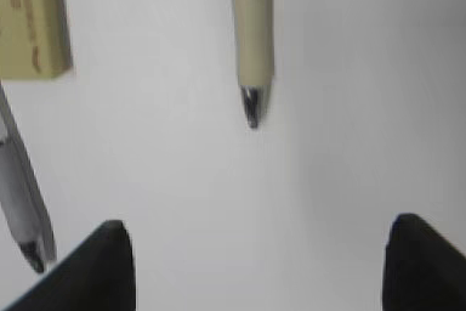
horizontal and vertical fingertip correction for the eraser at (26, 13) ... Left by 3 in; up by 1 in
forward TCP travel left to the eraser at (26, 13) ... 4 in
